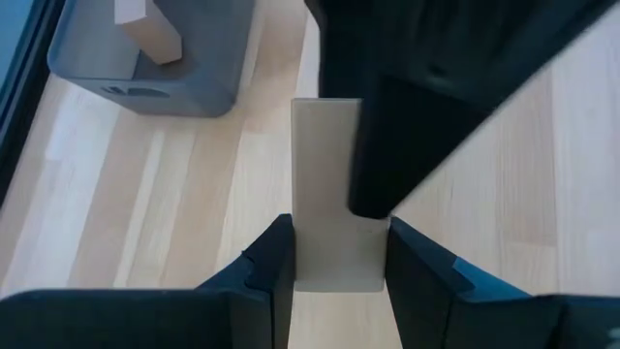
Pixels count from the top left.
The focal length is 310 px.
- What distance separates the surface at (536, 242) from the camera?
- 27.8 centimeters
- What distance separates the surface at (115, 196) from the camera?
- 34.0 centimeters
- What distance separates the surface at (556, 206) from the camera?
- 28.4 centimeters
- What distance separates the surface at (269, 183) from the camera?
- 32.4 centimeters
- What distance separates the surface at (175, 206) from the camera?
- 33.0 centimeters
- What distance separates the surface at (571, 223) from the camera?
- 27.9 centimeters
